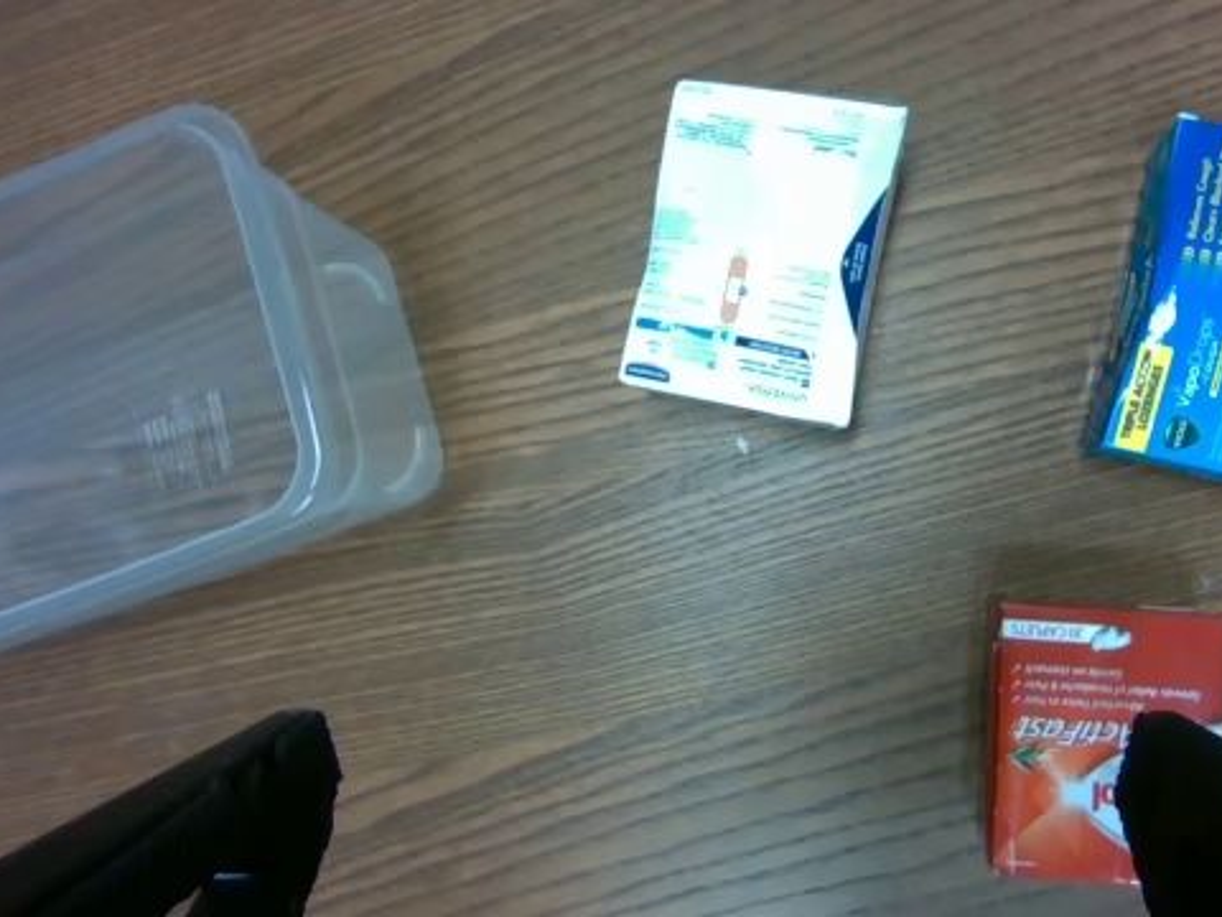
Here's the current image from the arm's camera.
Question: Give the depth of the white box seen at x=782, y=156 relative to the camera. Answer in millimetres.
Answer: 281 millimetres

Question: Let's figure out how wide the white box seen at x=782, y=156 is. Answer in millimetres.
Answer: 77 millimetres

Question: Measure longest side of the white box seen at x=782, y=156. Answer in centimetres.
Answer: 10.7 centimetres

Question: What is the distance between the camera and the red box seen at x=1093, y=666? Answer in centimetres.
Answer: 26.3 centimetres

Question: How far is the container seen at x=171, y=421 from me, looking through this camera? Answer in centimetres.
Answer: 35.6 centimetres

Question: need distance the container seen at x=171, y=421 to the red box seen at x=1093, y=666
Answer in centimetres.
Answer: 37.8 centimetres

